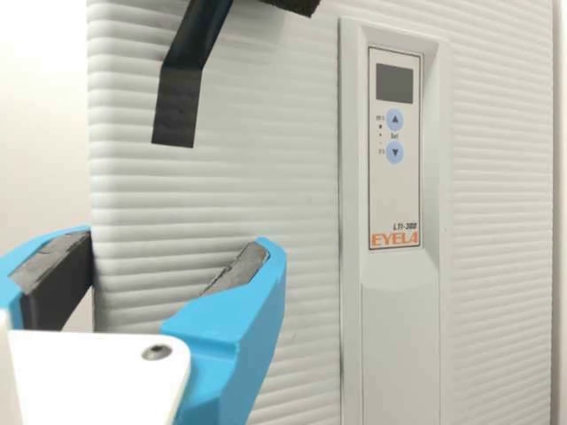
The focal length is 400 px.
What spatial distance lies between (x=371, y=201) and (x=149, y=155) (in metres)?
0.12

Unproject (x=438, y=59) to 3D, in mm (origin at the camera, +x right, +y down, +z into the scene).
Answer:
(93, -91, 240)

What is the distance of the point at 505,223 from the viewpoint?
0.894ft

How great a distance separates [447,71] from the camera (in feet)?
0.80

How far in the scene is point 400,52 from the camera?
235mm

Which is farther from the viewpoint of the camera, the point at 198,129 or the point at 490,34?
the point at 490,34

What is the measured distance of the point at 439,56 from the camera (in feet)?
0.79

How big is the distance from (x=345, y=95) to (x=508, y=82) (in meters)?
0.13

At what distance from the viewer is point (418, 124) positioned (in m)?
0.24

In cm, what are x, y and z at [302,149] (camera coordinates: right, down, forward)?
(1.0, -3.3, 21.1)

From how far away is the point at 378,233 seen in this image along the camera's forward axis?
0.23 metres

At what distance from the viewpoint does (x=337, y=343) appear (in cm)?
22.5

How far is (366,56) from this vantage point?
227 millimetres

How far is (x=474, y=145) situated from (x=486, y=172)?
20 mm

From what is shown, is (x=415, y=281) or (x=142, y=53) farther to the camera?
(x=415, y=281)

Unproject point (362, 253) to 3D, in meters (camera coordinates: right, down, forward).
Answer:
(0.046, 0.024, 0.230)

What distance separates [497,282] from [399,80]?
0.492ft

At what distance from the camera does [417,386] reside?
242 mm

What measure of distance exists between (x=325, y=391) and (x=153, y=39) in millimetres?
198

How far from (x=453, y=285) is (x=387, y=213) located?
0.217ft

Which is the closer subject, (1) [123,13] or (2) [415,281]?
(1) [123,13]
